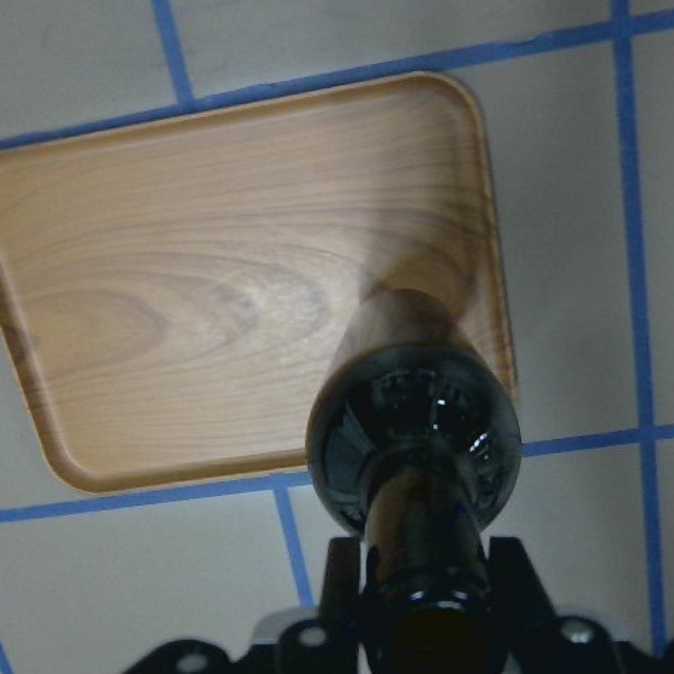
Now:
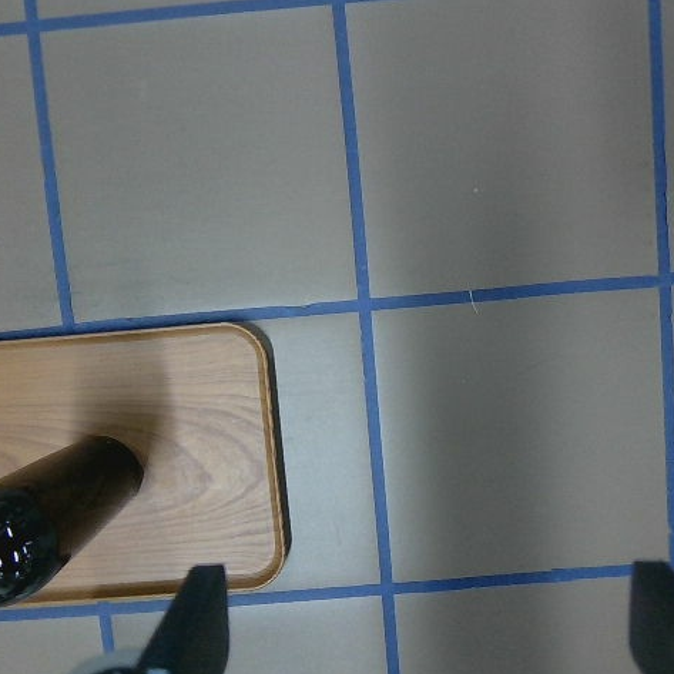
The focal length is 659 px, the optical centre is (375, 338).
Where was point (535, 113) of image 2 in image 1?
out of view
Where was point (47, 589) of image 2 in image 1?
[202, 462]
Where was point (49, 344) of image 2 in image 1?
[162, 133]
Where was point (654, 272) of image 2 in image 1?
out of view
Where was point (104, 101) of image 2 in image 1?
out of view
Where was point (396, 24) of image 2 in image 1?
out of view
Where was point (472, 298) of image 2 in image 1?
out of view
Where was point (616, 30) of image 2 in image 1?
out of view
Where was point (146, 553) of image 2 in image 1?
hidden
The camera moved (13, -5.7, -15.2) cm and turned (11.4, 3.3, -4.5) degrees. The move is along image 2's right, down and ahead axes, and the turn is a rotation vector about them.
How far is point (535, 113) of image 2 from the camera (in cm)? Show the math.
Same point in image 1: out of view, so can't triangulate
Depth ≈ 52.2 cm
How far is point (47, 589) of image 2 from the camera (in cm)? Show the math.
Same point in image 1: (202, 462)
Lens distortion: small
Without the rotation = (202, 462) rotated by (-11.4, -3.3, 4.5) degrees = (134, 591)
Shift in x = 134 − 47 = 87 px
Pixels from centre = 134 − 375 = -241 px
Depth = (focal length × move right − pixels from centre × move ahead) / shift = (659 × 13 − (-241) × (-15.2)) / 87 = (8567 − 3663.2) / 87 = 4903.8 / 87 = 56.4 cm
